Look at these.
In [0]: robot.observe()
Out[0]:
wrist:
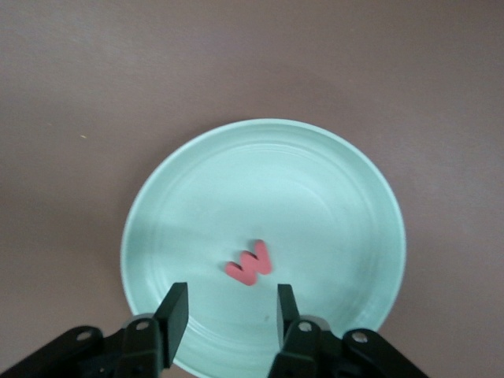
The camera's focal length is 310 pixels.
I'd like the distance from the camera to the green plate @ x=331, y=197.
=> Around 22.7 centimetres.
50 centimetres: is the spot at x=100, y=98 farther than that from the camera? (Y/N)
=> N.
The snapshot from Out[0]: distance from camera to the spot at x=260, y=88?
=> Around 21.8 centimetres.
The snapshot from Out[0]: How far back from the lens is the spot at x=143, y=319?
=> Around 12.0 centimetres.
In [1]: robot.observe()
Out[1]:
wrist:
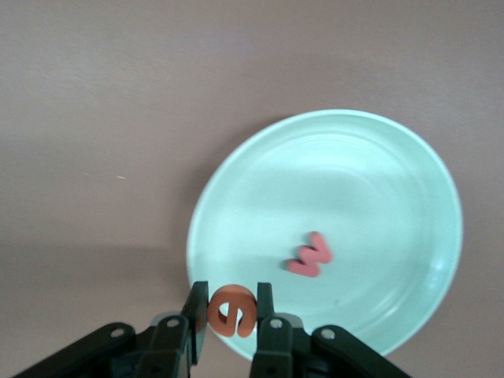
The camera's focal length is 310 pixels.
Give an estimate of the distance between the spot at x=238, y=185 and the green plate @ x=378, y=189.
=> Around 10.6 centimetres.
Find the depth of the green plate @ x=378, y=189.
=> Around 23.0 centimetres.
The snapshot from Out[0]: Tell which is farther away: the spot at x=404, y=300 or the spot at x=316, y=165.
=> The spot at x=404, y=300.
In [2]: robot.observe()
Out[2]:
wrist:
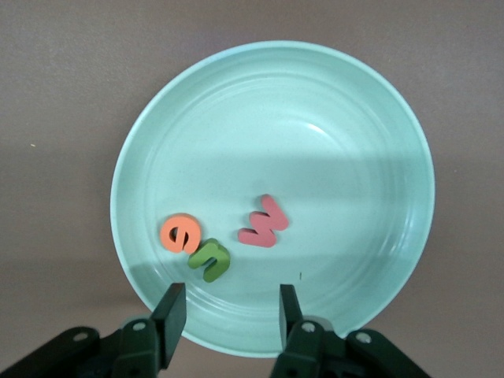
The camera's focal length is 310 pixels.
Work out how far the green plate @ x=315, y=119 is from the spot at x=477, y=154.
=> Around 12.7 centimetres.
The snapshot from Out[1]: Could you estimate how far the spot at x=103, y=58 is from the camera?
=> Around 19.8 centimetres.
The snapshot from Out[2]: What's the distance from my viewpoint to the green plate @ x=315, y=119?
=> Around 19.4 centimetres.
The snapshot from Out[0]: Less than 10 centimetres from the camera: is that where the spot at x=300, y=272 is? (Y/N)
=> N.
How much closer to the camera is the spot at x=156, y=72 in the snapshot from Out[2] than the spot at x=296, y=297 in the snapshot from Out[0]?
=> 5.7 centimetres.
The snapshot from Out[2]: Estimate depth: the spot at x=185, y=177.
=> Around 19.3 centimetres.
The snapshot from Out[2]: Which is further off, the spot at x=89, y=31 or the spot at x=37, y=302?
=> The spot at x=37, y=302.
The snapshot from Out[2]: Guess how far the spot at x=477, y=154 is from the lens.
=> Around 21.9 centimetres.
